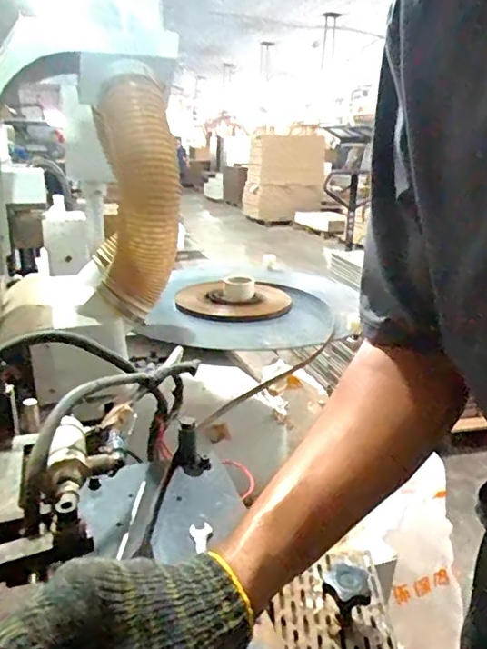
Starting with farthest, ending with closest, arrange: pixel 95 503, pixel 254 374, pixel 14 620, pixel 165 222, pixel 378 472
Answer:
1. pixel 254 374
2. pixel 165 222
3. pixel 95 503
4. pixel 378 472
5. pixel 14 620

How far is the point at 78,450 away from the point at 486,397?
1.137ft

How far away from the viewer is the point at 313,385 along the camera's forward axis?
113.4 cm

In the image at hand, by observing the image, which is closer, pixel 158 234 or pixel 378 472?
pixel 378 472

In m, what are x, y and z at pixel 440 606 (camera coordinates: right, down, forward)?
(0.486, 0.698, 1.286)

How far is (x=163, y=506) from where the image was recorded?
608mm

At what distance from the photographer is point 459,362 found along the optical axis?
38.1 centimetres

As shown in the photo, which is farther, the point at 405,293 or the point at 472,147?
the point at 405,293

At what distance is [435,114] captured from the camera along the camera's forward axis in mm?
317

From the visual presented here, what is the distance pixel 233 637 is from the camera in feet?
0.932

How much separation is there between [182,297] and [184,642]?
3.819 feet

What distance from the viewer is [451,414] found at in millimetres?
417

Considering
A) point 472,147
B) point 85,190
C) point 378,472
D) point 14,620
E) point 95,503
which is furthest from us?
point 85,190

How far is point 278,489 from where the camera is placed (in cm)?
36.6

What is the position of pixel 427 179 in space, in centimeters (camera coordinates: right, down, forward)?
(11.8, -9.3, 33.5)

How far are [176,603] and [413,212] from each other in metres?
0.285

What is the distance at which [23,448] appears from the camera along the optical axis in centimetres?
52.1

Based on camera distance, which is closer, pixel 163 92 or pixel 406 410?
pixel 406 410

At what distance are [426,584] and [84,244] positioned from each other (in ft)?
3.961

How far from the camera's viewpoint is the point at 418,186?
1.126 feet

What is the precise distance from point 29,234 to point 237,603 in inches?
48.46

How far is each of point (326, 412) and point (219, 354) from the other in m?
0.683

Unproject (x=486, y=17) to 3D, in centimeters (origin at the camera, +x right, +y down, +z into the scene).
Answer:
(12.9, -16.2, 27.6)
